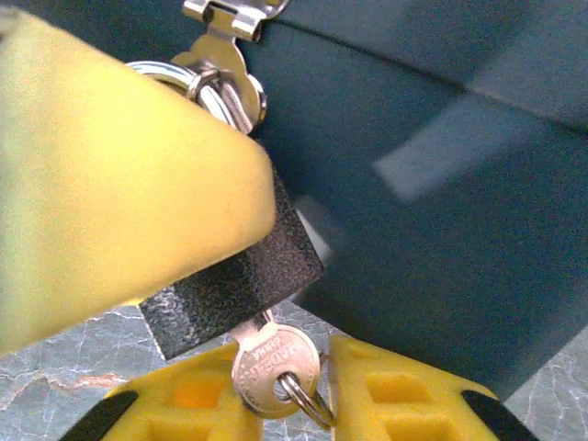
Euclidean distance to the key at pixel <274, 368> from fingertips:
2.8cm.
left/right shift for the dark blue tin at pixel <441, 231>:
Right: 2.8cm.
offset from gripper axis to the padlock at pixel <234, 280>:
Left: 1.2cm / up: 3.4cm.
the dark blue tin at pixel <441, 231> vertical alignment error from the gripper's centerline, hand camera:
Up: 4.0cm.
